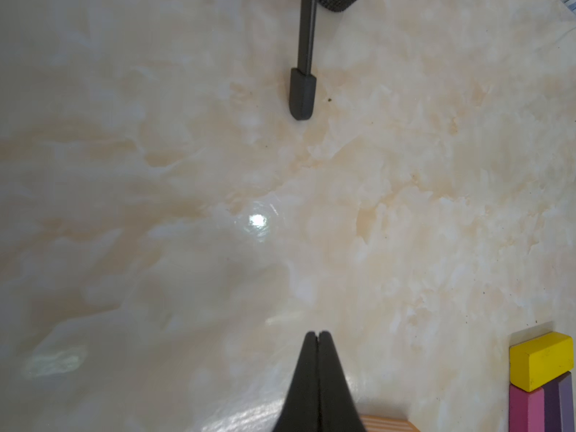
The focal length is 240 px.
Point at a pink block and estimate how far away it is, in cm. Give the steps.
Pixel: (527, 408)
Edge pixels: (509, 408), (544, 408)
Size in the image = 544 - 509 = 35 px
Real size: about 2.9 cm
Depth = focal length * real size / size in the image = 240 * 2.9 / 35 = 19.9 cm
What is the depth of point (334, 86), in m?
0.14
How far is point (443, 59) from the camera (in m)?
0.19
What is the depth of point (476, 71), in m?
0.21
